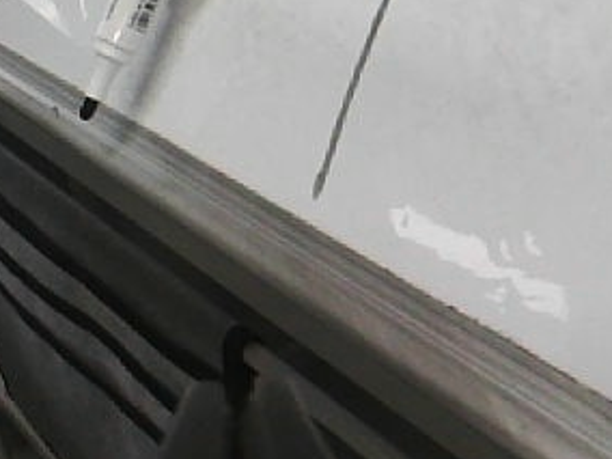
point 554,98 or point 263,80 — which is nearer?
point 554,98

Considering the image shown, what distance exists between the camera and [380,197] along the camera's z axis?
275 mm

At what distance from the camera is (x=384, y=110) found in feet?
0.92

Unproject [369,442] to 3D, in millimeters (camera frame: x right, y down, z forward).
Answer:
(18, 63, 318)

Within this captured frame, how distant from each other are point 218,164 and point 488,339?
0.364 ft

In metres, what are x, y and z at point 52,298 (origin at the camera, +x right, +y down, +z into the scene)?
(-0.141, 0.038, 0.580)

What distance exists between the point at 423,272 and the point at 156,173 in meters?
0.11

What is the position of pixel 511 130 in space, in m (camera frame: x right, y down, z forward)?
(0.049, -0.024, 0.253)

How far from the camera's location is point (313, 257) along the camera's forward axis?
0.928 feet

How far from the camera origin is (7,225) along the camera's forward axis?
604 mm

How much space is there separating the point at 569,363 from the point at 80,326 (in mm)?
371

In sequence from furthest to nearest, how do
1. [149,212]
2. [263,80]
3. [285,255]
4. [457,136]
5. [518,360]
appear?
1. [149,212]
2. [263,80]
3. [285,255]
4. [457,136]
5. [518,360]

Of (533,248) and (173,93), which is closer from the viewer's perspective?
(533,248)

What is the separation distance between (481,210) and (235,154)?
9.0 centimetres

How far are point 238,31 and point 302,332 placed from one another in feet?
0.33

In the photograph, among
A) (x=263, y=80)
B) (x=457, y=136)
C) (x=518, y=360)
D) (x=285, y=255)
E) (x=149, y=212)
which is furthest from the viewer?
(x=149, y=212)

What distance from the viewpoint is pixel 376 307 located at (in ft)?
0.87

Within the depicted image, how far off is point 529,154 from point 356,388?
0.10m

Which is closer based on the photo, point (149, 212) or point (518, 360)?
point (518, 360)

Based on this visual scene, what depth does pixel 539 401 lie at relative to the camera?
231mm

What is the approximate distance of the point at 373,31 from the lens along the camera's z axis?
0.29 metres

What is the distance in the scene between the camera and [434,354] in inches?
9.81

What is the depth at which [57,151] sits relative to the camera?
0.39 m
